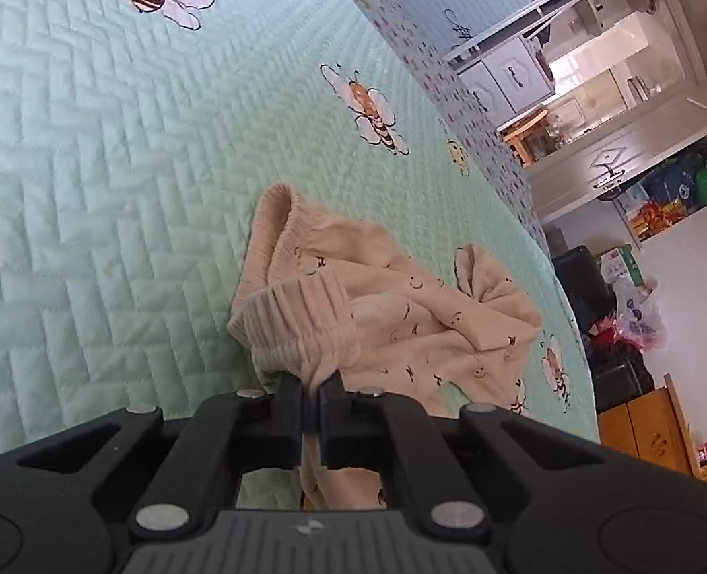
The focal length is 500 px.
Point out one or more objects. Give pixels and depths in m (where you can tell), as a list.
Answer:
- open doorway (606, 62)
- ribbed cuff (296, 325)
- small beige garment (384, 305)
- wooden cabinet (646, 419): 1.421 m

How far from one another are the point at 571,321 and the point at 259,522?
125.9cm

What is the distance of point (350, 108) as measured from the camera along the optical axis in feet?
1.78

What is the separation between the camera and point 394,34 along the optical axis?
3.459ft

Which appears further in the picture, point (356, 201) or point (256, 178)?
point (356, 201)

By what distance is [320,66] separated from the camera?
20.49 inches

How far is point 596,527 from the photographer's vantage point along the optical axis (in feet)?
0.19

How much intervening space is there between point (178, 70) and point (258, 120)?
0.08 m

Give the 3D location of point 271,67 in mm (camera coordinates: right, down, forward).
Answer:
(-72, -198, 418)

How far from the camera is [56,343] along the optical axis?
16.2 centimetres

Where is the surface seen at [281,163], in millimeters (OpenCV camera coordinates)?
(-53, -91, 357)

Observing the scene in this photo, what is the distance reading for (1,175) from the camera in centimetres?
16.3

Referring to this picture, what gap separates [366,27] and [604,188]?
2.27m

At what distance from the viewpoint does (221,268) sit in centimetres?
25.8

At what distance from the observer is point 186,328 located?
22.1cm

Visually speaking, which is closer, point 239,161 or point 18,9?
point 18,9

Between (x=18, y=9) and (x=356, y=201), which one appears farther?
(x=356, y=201)

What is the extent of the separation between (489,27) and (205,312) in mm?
2507
